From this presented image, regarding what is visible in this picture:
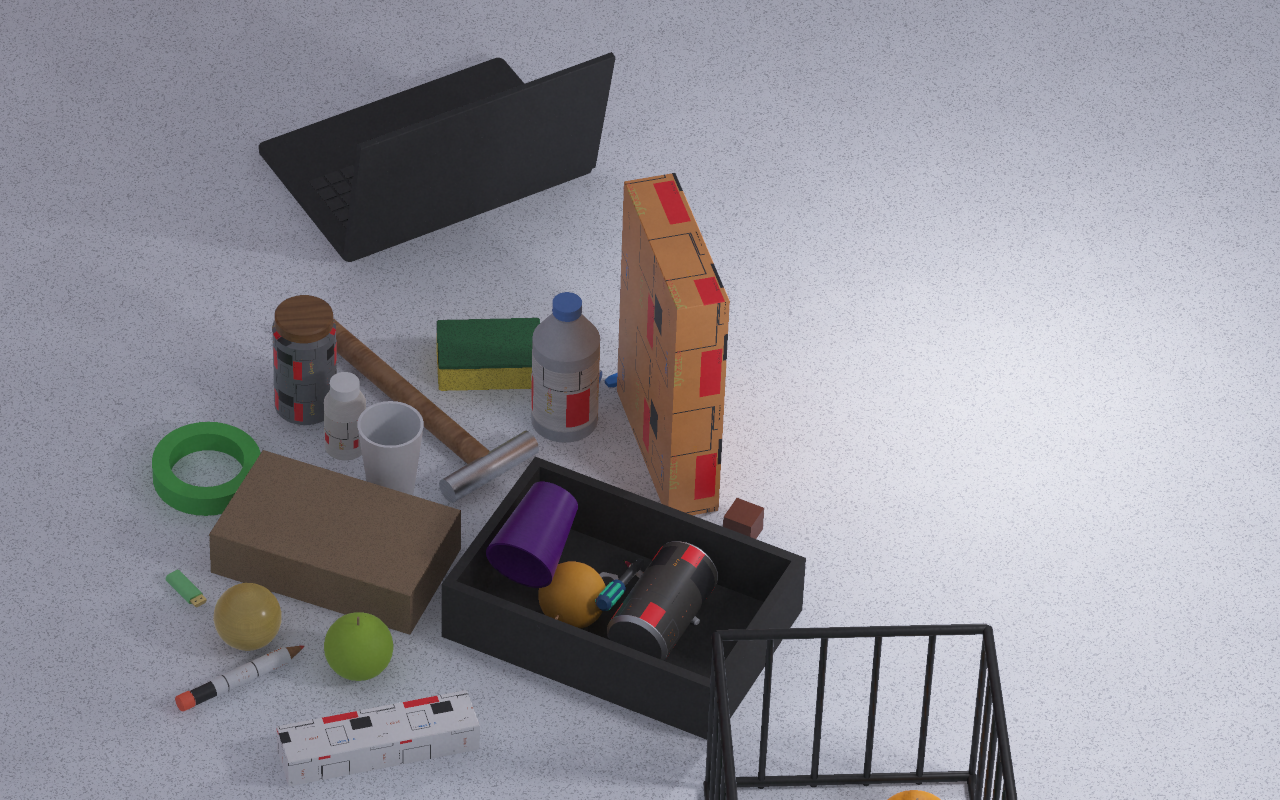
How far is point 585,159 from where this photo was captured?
574.9 cm

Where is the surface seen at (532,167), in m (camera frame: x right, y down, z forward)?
(-0.115, -0.248, 5.707)

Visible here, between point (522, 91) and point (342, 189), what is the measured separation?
0.865 ft

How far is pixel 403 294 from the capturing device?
563.5 centimetres

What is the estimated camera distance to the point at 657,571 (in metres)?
5.26

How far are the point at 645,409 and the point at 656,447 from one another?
1.74 inches

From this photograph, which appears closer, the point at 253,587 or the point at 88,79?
the point at 253,587

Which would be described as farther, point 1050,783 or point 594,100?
point 594,100

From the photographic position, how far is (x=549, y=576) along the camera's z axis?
523.6 cm

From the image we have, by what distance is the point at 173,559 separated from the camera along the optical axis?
5.35 meters

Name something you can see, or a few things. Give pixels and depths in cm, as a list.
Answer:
- laptop (442, 152): 559.3 cm
- hammer (439, 423): 546.5 cm

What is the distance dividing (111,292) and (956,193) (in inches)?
36.01

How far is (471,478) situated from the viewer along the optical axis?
5411 millimetres

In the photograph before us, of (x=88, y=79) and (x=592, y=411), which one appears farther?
(x=88, y=79)

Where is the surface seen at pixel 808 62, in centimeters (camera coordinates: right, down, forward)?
(18.6, -37.3, 591.9)

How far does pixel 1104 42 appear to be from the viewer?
19.544 ft

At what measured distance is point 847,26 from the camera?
19.568ft

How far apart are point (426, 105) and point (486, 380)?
43.7 cm
